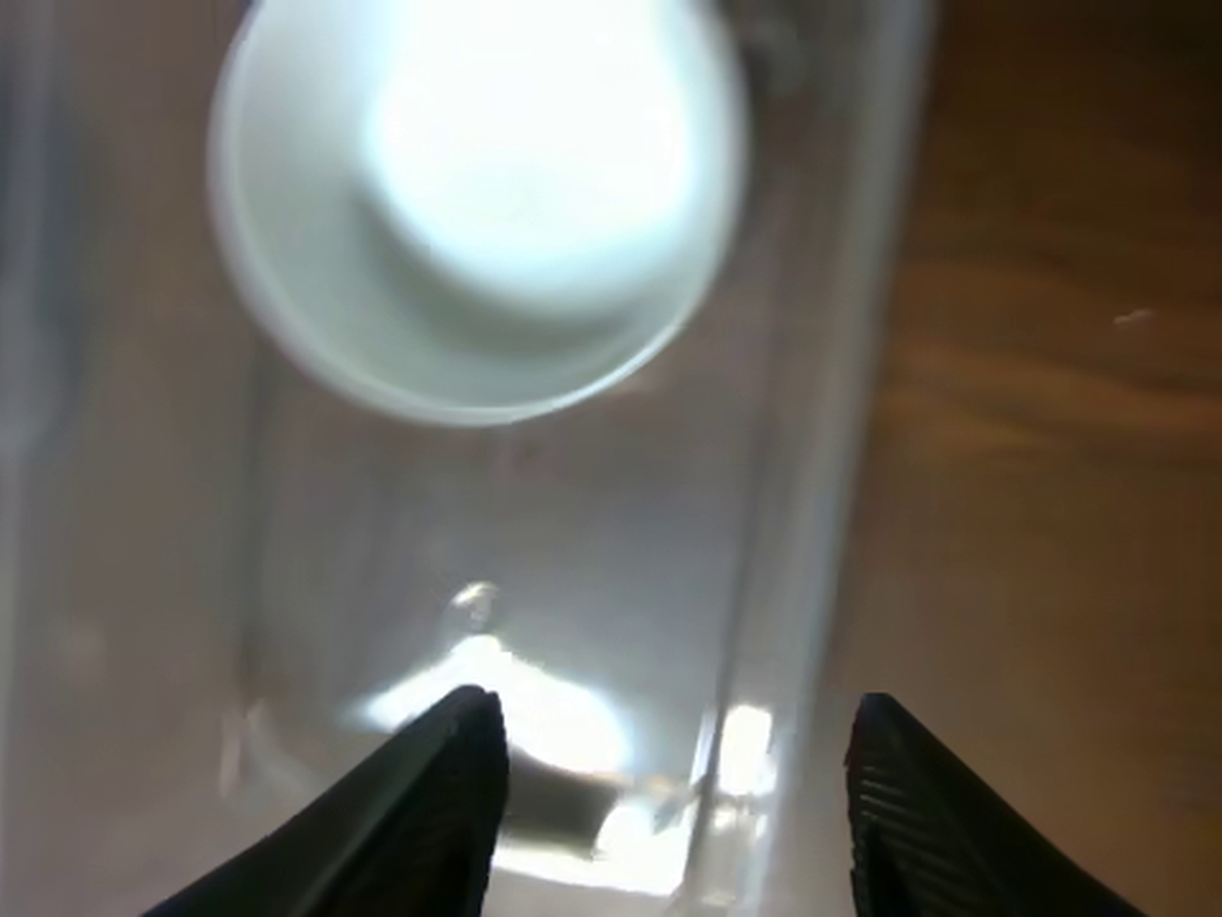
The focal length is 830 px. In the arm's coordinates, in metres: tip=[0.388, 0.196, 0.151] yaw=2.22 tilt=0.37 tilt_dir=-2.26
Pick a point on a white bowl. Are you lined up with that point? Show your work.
White bowl: pixel (479, 207)
Where the gripper would land: (716, 535)
Gap right in the image ≈ -0.060 m
Gap up in the image ≈ 0.090 m
Image right, in the arm's axes = (cos(yaw), sin(yaw)) = (cos(2.22), sin(2.22)) = (-0.605, 0.797)
Image up, in the arm's axes = (-sin(yaw), cos(yaw)) = (-0.797, -0.605)
Move = gap right · image right + gap up · image up = -0.060 · (-0.605, 0.797) + 0.090 · (-0.797, -0.605) = (-0.035, -0.102) m
Goal = tip + move = (0.388, 0.196) + (-0.035, -0.102) = (0.353, 0.094) m
Distance to move = √((-0.035)² + (-0.102)²) = 0.108 m
Lined up (within 0.02 m)? 0.108 ≥ 0.02, so no
